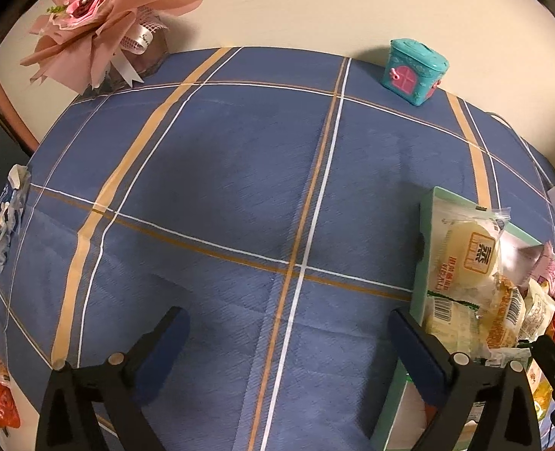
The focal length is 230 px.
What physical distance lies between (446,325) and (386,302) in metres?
0.06

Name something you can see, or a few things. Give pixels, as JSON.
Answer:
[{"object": "pink bouquet", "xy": [97, 23]}]

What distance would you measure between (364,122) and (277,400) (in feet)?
0.95

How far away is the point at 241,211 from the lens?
20.2cm

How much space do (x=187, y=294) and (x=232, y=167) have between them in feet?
0.41

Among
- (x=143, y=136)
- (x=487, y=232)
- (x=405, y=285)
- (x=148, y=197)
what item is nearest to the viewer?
(x=487, y=232)

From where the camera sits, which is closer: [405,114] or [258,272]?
[258,272]

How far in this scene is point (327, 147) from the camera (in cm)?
22.9

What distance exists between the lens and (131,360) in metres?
0.06

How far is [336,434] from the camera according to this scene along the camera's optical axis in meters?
0.12

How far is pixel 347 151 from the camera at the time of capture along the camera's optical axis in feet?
0.74

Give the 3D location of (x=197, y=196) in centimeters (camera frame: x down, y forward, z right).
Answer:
(-2.8, 21.0, -7.5)

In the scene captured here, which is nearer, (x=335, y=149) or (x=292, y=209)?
(x=292, y=209)

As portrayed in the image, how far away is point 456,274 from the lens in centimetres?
13.9

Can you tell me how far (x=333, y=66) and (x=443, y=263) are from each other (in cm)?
33.2

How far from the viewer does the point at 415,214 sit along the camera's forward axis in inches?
7.72

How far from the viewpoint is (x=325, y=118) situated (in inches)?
9.73

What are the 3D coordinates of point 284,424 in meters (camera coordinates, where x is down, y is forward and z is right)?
(0.148, 0.128, 0.004)
